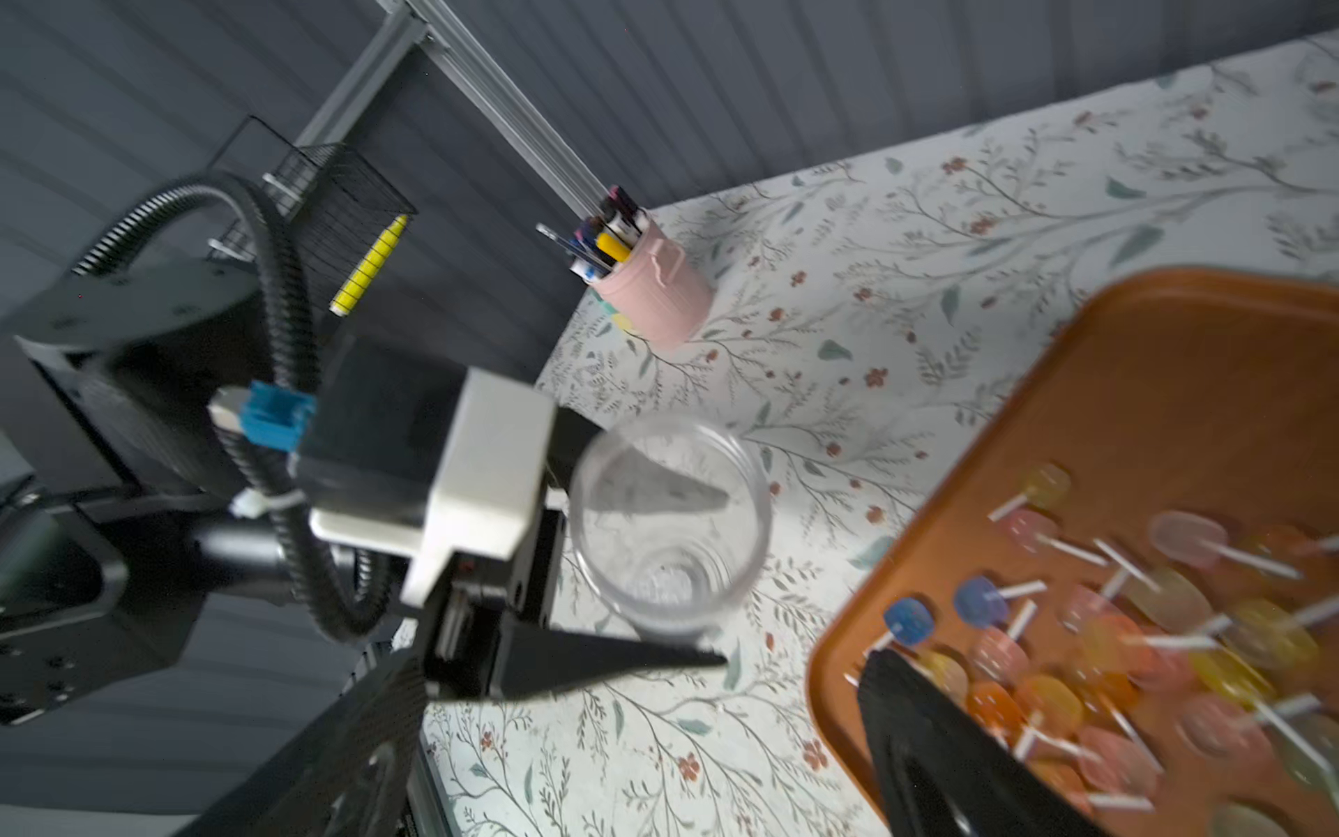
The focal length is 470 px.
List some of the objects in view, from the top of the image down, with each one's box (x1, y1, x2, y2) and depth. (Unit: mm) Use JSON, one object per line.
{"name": "black wire basket", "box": [209, 116, 416, 336], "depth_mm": 584}
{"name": "yellow marker", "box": [329, 216, 408, 317], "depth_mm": 484}
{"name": "pink pencil cup", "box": [593, 221, 712, 351], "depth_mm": 485}
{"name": "colorful lollipop", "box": [988, 463, 1071, 522], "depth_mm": 251}
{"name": "colorful lollipop", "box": [1001, 508, 1109, 566], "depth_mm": 245}
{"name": "colorful lollipop", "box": [1148, 511, 1302, 580], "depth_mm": 206}
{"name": "colorful lollipop", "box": [1126, 566, 1213, 634], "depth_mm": 202}
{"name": "colorful lollipop", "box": [1057, 567, 1131, 633], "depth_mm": 221}
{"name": "colorful lollipop", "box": [953, 576, 1047, 628], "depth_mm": 248}
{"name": "colorful lollipop", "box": [870, 598, 935, 651], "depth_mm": 263}
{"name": "colorful lollipop", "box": [969, 599, 1037, 684], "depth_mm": 233}
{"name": "colorful lollipop", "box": [966, 682, 1024, 746], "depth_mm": 227}
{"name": "colorful lollipop", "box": [1078, 727, 1159, 797], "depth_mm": 193}

